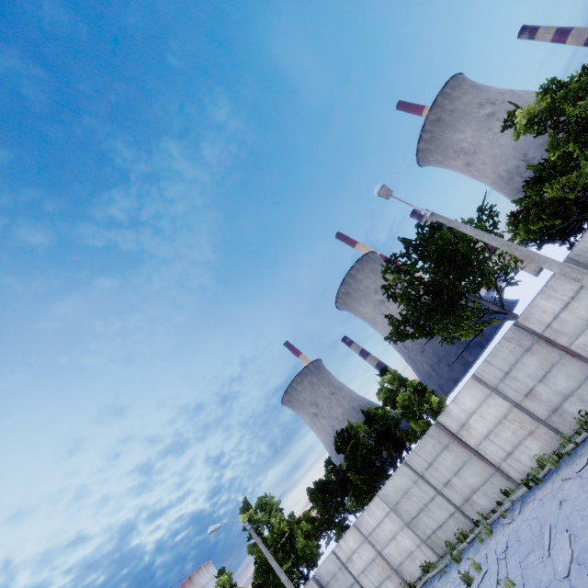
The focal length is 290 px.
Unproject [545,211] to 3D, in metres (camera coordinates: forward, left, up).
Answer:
(14.77, -12.63, 4.13)

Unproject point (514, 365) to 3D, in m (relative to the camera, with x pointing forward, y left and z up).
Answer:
(12.14, -9.09, -2.94)

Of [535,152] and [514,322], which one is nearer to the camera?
[514,322]

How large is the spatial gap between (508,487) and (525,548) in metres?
3.79

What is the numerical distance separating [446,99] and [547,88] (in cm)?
8383

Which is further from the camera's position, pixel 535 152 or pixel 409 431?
pixel 535 152

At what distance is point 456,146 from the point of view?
79.8m

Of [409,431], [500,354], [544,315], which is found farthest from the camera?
[409,431]

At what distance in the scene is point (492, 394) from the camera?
498 inches

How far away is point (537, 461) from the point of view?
37.2ft

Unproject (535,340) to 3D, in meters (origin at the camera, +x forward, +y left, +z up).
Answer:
(11.68, -9.58, -1.84)

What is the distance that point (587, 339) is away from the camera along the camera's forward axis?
10.8m

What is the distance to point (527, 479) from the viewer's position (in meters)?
11.2

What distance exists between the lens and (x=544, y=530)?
9.09 metres

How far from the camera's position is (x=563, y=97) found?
38.5 ft

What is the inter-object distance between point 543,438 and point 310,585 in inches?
700

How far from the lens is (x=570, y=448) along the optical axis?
1061cm

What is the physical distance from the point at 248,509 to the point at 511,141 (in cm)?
9032

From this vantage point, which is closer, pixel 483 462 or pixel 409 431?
pixel 483 462

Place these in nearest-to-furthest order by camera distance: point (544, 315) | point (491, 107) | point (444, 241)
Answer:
point (544, 315)
point (444, 241)
point (491, 107)

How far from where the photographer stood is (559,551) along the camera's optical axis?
26.1 ft

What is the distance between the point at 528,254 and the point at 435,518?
13089 millimetres

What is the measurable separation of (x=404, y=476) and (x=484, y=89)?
318 ft
